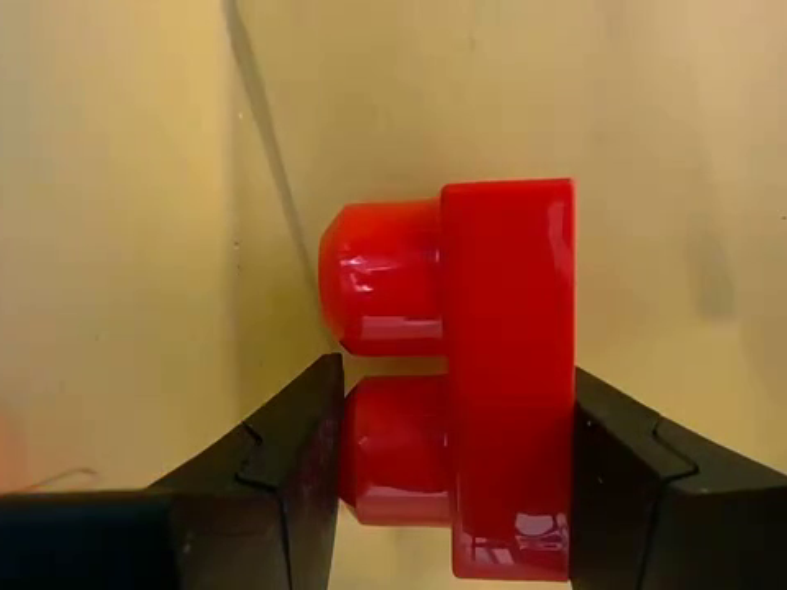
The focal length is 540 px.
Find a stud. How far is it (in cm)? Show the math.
Position in the image: (395, 451)
Edge pixels: (395, 377), (395, 525)
Apparent size = 525 − 377 = 148 px
Actual size ≈ 2.6 cm
Depth = focal length × actual size ÷ apparent size = 540 × 2.6 ÷ 148 = 9.5 cm
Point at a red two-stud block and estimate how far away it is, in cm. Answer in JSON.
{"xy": [471, 377], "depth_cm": 8.5}
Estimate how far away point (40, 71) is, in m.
0.106
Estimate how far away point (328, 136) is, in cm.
10.9
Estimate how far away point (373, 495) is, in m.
0.093
